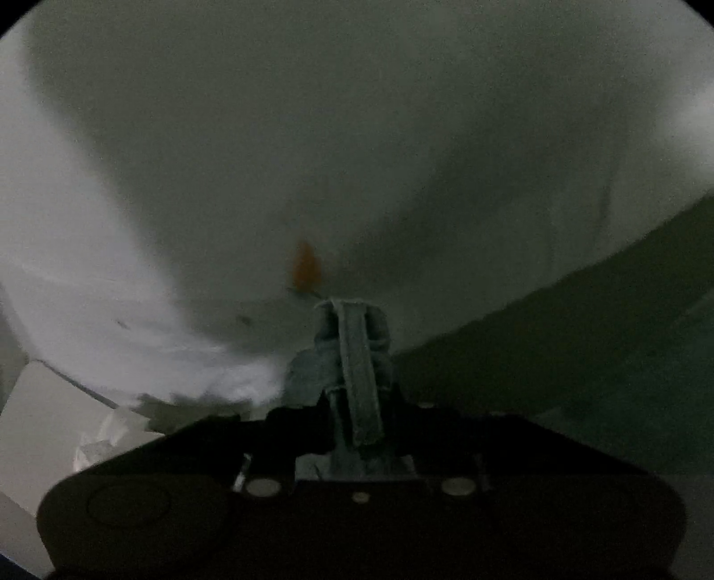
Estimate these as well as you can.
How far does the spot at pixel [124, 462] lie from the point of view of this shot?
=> about 0.055 m
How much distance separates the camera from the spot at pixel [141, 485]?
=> about 0.046 m
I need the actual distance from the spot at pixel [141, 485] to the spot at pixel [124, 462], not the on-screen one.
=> about 0.016 m
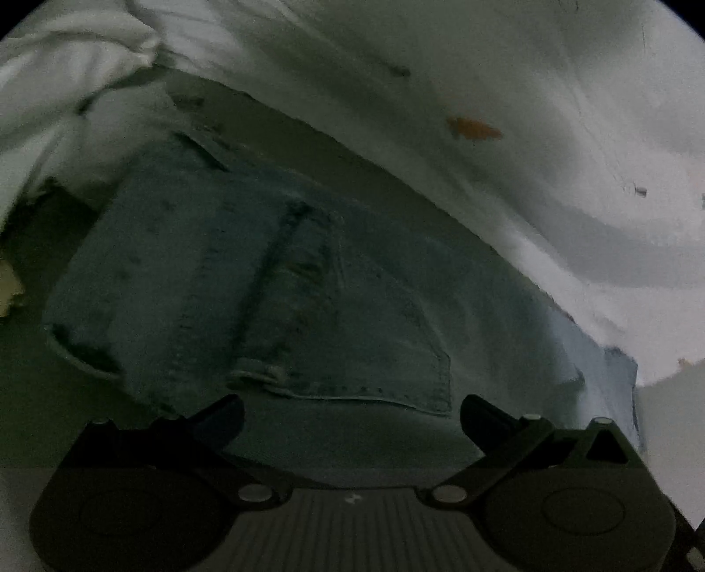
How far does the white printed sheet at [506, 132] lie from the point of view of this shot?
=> about 0.333 m
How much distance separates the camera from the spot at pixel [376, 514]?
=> about 0.053 m
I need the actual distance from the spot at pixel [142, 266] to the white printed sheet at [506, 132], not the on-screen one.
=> about 0.407 m
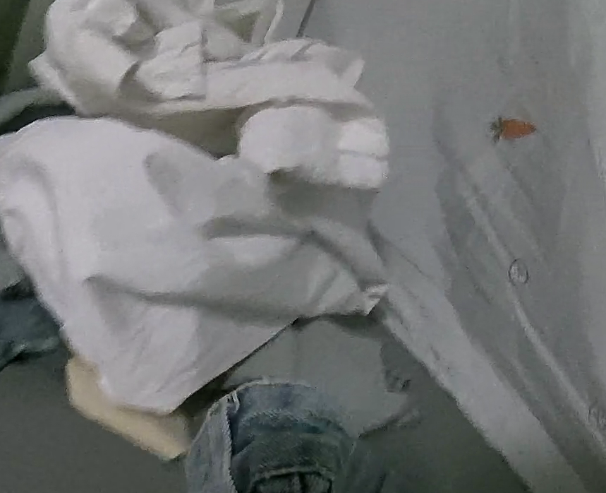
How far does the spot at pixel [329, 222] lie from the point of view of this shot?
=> about 0.464 m
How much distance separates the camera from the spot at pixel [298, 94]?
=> about 0.409 m
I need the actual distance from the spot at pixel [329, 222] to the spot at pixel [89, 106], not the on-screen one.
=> about 0.225 m
